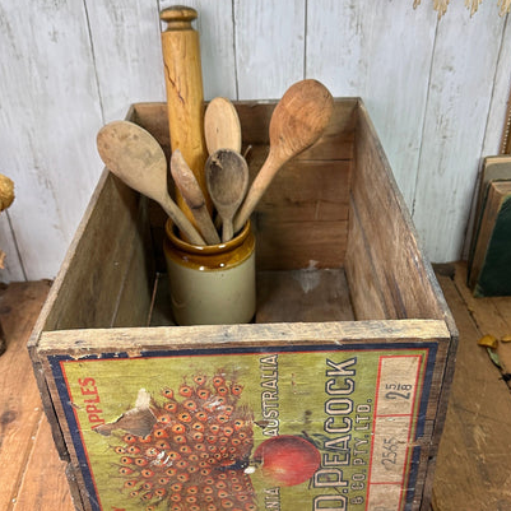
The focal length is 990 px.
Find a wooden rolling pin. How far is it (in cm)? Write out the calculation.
Pixel: (185, 92)
Edges: (177, 5), (193, 219)
Span in pixels = √((193 - 177)² + (219 - 5)²) = 215 px
Real span ≈ 22.9 cm
Distance = focal length × real span / span in pixels = 990 × 22.9 / 215 = 105.4 cm
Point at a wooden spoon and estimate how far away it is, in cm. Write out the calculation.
Pixel: (289, 135)
Edges: (235, 230), (320, 83)
Span in pixels = √((320 - 235)² + (230 - 83)²) = 170 px
Real span ≈ 17.5 cm
Distance = focal length × real span / span in pixels = 990 × 17.5 / 170 = 101.9 cm
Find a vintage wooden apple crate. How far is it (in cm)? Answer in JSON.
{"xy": [259, 385], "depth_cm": 81.3}
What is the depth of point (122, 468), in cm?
85.5
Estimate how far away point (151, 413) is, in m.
0.825
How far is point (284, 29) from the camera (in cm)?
111.0
